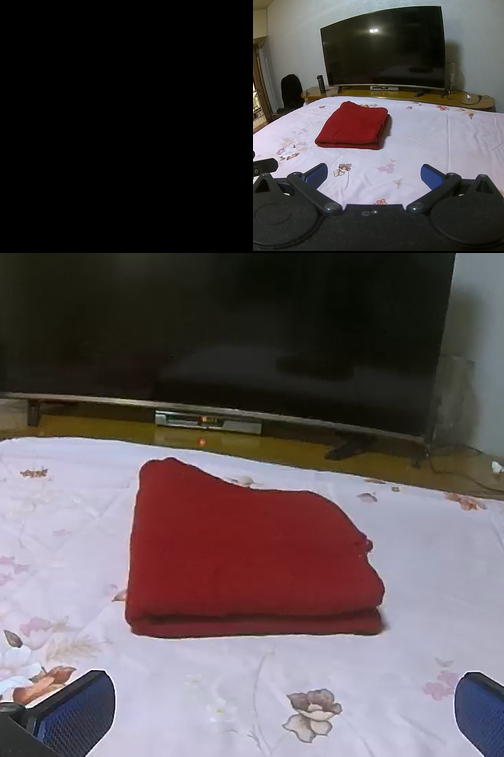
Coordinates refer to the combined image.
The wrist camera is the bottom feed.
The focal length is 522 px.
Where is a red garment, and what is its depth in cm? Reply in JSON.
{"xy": [249, 558], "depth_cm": 52.1}
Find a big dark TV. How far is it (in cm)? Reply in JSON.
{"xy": [224, 294], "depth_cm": 110.6}
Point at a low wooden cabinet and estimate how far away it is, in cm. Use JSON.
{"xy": [495, 482], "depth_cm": 121.4}
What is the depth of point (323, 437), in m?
1.28
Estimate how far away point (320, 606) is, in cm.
47.5
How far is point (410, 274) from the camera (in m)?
1.05
